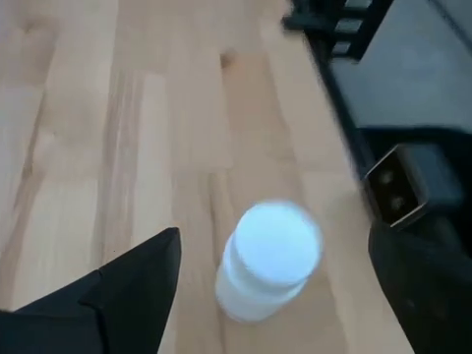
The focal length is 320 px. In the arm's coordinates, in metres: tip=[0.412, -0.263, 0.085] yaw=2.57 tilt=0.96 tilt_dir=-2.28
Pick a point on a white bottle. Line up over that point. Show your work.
White bottle: at (272, 254)
Spot straight below the gripper: (265, 248)
Gap right in the image ≈ 0.002 m
Gap up in the image ≈ -0.002 m
Image right, in the arm's axes = (cos(yaw), sin(yaw)) = (cos(2.57), sin(2.57)) = (-0.841, 0.541)
Image up, in the arm's axes = (-sin(yaw), cos(yaw)) = (-0.541, -0.841)
Move = gap right × image right + gap up × image up = 0.002 × (-0.841, 0.541) + (-0.002) × (-0.541, -0.841) = (-0.001, 0.003) m
Target = tip + move = (0.412, -0.263) + (-0.001, 0.003) = (0.411, -0.260) m
Length of the move = √((-0.001)² + 0.003²) = 0.003 m
Already lined up (within 0.02 m)? 0.003 < 0.02, so yes
